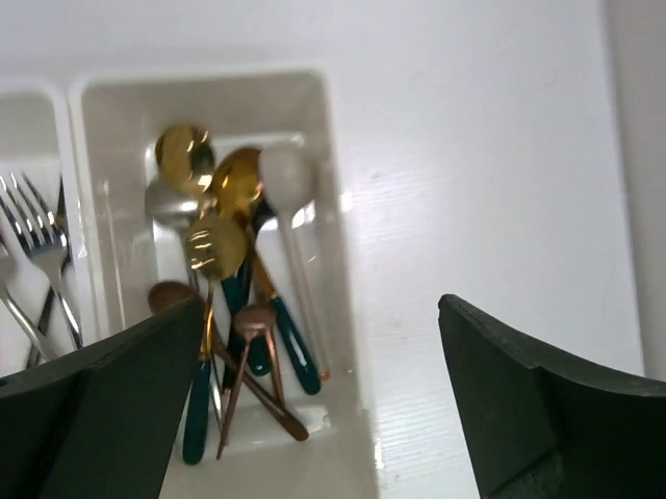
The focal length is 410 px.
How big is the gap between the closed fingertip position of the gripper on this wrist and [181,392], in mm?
54

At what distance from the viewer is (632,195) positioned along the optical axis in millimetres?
368

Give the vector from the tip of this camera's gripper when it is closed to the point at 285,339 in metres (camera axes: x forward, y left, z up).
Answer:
(0.153, 0.031, -0.045)

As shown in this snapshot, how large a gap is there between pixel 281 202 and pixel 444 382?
197 millimetres

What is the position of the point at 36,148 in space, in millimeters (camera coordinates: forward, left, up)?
(268, 197, 69)

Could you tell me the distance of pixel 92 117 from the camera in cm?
22.0

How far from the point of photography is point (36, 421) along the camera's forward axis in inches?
2.65

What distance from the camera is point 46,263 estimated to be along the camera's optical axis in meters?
0.281

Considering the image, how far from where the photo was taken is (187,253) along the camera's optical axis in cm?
25.4

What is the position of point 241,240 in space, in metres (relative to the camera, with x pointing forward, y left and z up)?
(0.276, 0.062, 0.008)

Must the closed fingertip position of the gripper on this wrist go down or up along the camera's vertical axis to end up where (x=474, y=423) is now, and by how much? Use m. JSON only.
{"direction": "down", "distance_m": 0.028}

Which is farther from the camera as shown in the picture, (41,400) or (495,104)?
(495,104)

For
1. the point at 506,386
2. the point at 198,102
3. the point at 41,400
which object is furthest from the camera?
the point at 198,102

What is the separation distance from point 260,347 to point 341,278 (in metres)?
0.092

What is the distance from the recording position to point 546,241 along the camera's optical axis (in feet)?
1.171

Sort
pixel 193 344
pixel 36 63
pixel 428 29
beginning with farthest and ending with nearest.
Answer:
1. pixel 428 29
2. pixel 36 63
3. pixel 193 344

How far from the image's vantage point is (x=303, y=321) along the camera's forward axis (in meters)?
0.315

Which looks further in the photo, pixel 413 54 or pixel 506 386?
pixel 413 54

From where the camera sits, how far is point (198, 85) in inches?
9.09

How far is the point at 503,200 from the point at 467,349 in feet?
0.874

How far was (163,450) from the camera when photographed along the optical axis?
0.376 feet

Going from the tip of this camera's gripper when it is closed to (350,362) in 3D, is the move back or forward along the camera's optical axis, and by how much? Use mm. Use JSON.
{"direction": "forward", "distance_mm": 101}

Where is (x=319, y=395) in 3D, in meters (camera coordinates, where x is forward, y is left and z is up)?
(0.318, 0.012, -0.111)

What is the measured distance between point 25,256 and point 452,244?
12.55 inches

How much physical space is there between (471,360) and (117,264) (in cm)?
20.2

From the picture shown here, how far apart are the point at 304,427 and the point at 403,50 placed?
0.312 m

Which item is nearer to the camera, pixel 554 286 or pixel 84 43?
pixel 84 43
